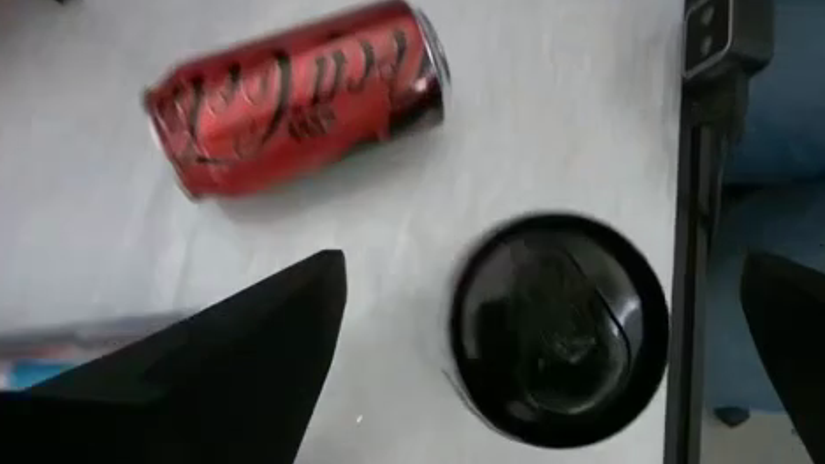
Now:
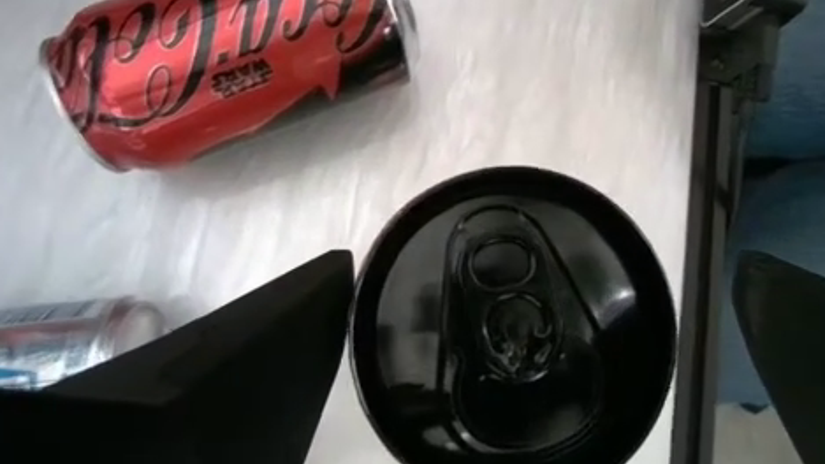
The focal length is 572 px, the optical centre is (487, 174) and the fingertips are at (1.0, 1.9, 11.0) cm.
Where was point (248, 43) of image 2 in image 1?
[319, 96]
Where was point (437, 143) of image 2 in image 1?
[462, 175]
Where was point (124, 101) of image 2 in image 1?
[215, 144]
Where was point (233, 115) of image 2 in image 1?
[301, 155]
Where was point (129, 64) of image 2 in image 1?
[221, 113]
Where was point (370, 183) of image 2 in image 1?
[406, 211]
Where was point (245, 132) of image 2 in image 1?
[309, 170]
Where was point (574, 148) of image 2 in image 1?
[578, 178]
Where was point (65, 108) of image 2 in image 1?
[166, 149]
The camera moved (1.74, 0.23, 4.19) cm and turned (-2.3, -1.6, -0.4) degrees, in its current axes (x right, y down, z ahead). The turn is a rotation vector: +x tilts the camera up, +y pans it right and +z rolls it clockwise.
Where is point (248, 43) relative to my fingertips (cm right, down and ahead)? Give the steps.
Match in image 1: (319, 96)
Lens distortion: small
With the camera's turn undone = (319, 96) rotated by (2.3, 1.6, 0.4) degrees = (336, 72)
Shift in x = 336 − 248 = 88 px
Pixels from centre = 336 − 487 = -151 px
Depth = (focal length × move right − pixels from centre × move ahead) / shift = (572 × 1.74 − (-151) × 4.19) / 88 = (995.28 − (-632.69)) / 88 = 1627.97 / 88 = 18.5 cm
Right of the camera = (x − centre x) × depth / focal length = (248 − 487) × 18.5 / 572 = -7.7 cm
Down from the camera = (y − centre y) × depth / focal length = (43 − 174) × 18.5 / 572 = -4.2 cm
From the fingertips = (right, down, depth) − fingertips = (-7.7, -4.2, 18.5) − (1.0, 1.9, 11.0) = (-8.7, -6.1, 7.5) cm
Between the fingers? no
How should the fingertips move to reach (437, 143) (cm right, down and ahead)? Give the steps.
Match in image 1: (462, 175)
Lens distortion: small
With the camera's turn undone = (462, 175) rotated by (2.3, 1.6, 0.4) degrees = (478, 152)
Shift in x = 478 − 437 = 41 px
Pixels from centre = 478 − 487 = -9 px
Depth = (focal length × move right − pixels from centre × move ahead) / shift = (572 × 1.74 − (-9) × 4.19) / 41 = (995.28 − (-37.71)) / 41 = 1032.99 / 41 = 25.2 cm
Right of the camera = (x − centre x) × depth / focal length = (437 − 487) × 25.2 / 572 = -2.2 cm
Down from the camera = (y − centre y) × depth / focal length = (143 − 174) × 25.2 / 572 = -1.4 cm
From the fingertips = (right, down, depth) − fingertips = (-2.2, -1.4, 25.2) − (1.0, 1.9, 11.0) = (-3.2, -3.3, 14.2) cm
Between the fingers? no
